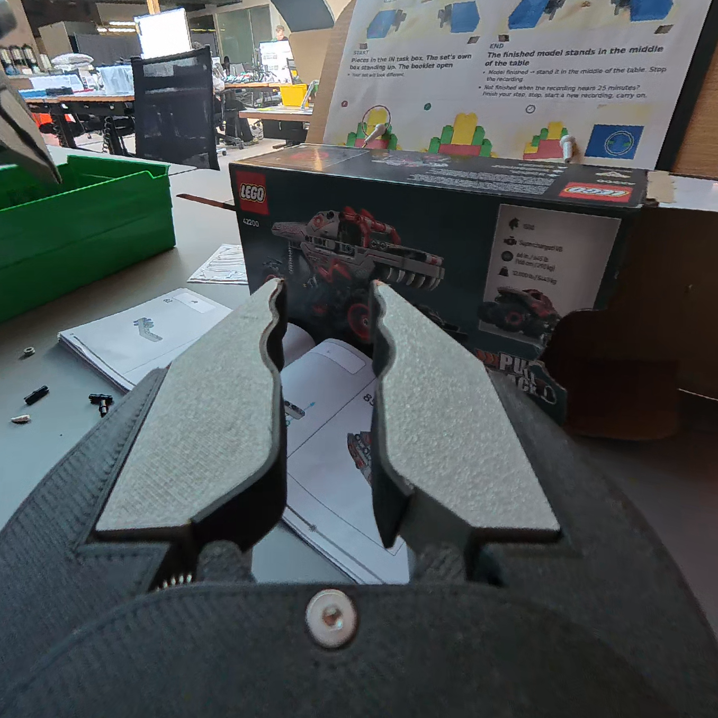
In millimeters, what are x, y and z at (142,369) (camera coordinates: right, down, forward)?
(-170, 5, 321)

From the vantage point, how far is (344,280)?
0.988ft

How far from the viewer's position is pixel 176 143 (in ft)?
4.933

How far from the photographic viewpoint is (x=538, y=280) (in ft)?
0.761

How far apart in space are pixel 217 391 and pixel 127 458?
0.021 m

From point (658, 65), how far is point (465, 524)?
37.6 cm

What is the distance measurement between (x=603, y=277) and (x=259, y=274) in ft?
0.801

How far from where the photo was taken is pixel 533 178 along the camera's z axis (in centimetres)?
24.1

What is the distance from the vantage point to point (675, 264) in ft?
0.883

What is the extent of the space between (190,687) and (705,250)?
318 mm

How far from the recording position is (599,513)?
71 mm

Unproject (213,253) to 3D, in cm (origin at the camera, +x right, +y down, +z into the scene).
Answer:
(-18.7, -13.9, 51.9)

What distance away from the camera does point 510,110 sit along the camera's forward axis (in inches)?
13.29

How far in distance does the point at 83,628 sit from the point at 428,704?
41mm

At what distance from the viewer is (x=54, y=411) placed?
0.292 meters

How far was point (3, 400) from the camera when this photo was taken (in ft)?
0.986

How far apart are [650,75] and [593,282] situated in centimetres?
19.9

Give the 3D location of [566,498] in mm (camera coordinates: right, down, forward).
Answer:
(33, 21, 73)
